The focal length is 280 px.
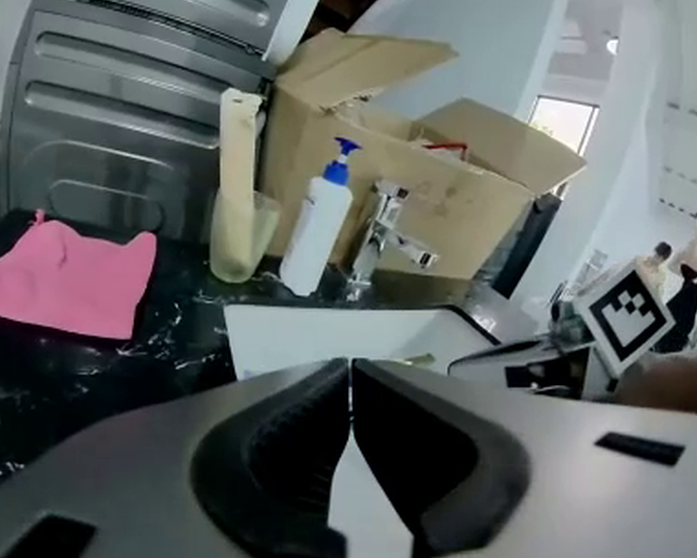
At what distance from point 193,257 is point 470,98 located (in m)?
1.103

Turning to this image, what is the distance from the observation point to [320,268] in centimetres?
35.3

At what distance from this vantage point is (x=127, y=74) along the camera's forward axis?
324mm

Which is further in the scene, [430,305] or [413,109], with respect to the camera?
[413,109]

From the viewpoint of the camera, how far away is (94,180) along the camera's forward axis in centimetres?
40.4

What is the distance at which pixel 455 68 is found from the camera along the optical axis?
930 millimetres

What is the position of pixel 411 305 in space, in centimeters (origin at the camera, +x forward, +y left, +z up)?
(47.6, -10.8, -4.7)

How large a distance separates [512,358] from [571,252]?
151.6 centimetres

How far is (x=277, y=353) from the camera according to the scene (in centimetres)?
28.5

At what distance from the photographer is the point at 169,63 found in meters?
0.348

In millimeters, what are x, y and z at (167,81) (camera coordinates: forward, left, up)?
(367, 336, 347)

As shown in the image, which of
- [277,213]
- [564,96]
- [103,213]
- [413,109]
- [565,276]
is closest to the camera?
[277,213]

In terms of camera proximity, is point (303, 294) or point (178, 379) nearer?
point (178, 379)

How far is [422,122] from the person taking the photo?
2.913 ft

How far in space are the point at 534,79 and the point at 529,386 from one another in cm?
104.9

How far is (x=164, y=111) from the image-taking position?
0.395m

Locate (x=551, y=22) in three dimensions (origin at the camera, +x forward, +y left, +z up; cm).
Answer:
(59.4, -75.3, 87.3)

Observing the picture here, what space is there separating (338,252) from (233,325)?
0.225 meters

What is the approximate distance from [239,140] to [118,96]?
0.386 m

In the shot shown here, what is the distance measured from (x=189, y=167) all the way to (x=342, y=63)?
37.5cm

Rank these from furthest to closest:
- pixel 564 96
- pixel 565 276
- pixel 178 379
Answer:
1. pixel 564 96
2. pixel 565 276
3. pixel 178 379

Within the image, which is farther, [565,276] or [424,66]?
[565,276]

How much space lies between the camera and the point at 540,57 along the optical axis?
2.172 feet
